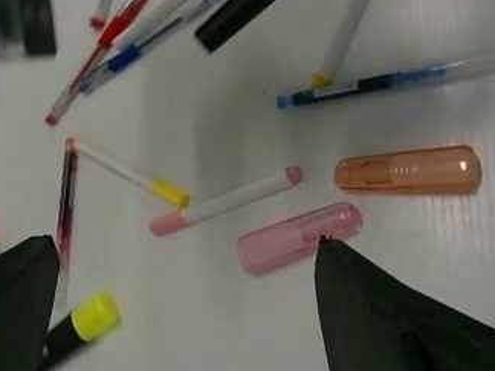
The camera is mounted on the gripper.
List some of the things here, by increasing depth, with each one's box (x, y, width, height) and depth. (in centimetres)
- orange transparent highlighter: [335, 145, 148, 49], 34.8 cm
- pink transparent highlighter: [238, 203, 124, 73], 39.7 cm
- white marker: [150, 166, 152, 71], 40.3 cm
- yellow white marker: [72, 139, 119, 70], 45.0 cm
- red pen: [57, 137, 21, 170], 50.1 cm

